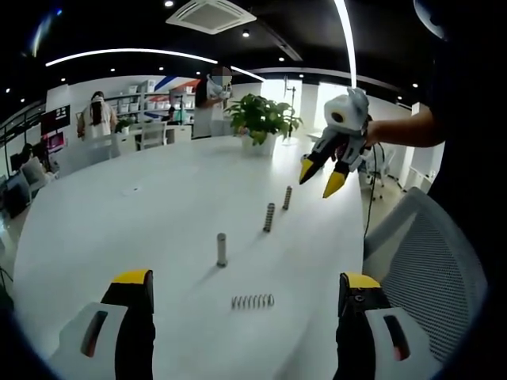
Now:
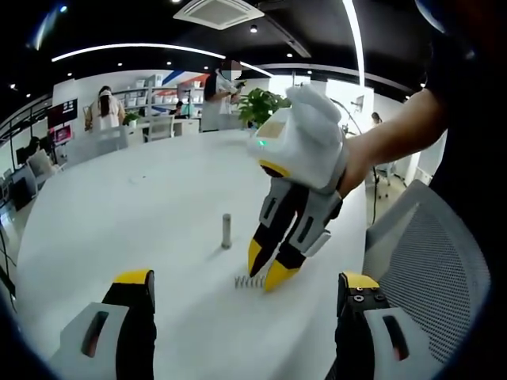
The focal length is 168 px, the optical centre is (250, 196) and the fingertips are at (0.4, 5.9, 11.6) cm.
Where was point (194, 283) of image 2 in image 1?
[191, 302]
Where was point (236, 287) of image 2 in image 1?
[233, 307]
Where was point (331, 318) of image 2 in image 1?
[331, 321]
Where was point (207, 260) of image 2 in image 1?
[203, 278]
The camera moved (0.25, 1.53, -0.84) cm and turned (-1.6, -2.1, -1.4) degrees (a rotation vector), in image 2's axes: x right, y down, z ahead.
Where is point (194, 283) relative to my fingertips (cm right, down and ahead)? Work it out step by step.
In image 1: (191, 302)
Lens distortion: too large to triangulate
Depth ≈ 18.5 cm
Right of the camera ≈ -7.1 cm
Down from the camera ≈ 11.0 cm
From the fingertips = (right, down, depth) − fingertips = (-7.1, 11.0, 18.5) − (0.4, 5.9, 11.6) = (-7.5, 5.1, 6.9) cm
Would closing now pinch that exact spot? no
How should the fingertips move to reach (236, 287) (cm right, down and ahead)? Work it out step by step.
In image 1: (233, 307)
Lens distortion: too large to triangulate
Depth ≈ 18.7 cm
Right of the camera ≈ -1.8 cm
Down from the camera ≈ 11.4 cm
From the fingertips = (right, down, depth) − fingertips = (-1.8, 11.4, 18.7) − (0.4, 5.9, 11.6) = (-2.2, 5.5, 7.1) cm
Would closing now pinch that exact spot? no
